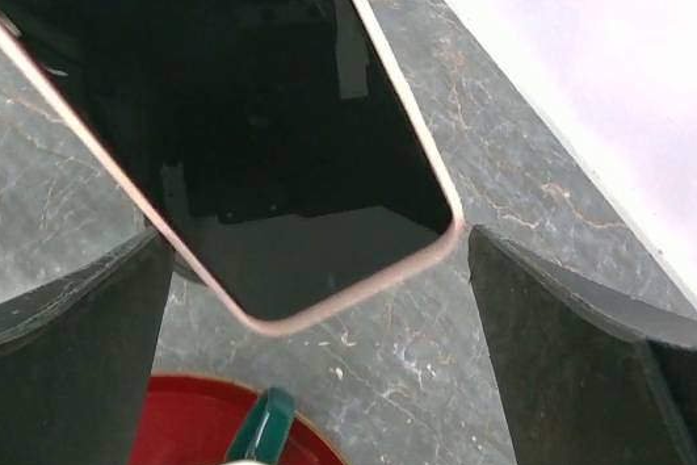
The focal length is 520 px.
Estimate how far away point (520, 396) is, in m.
0.11
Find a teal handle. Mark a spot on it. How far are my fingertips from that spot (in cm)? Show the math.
Where the fingertips would meet: at (321, 239), depth: about 14.9 cm
Teal handle: at (256, 426), depth: about 24.8 cm
Forward = object depth - fingertip depth = 24.8 - 14.9 = 9.9 cm
Right of the fingertips: about -3.3 cm
Down from the fingertips: about 10.5 cm
Total distance = sqrt(forward^2 + right^2 + down^2) = sqrt(9.9^2 + (-3.3)^2 + 10.5^2) = 14.8 cm
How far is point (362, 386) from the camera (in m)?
0.37
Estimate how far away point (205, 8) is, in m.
0.11
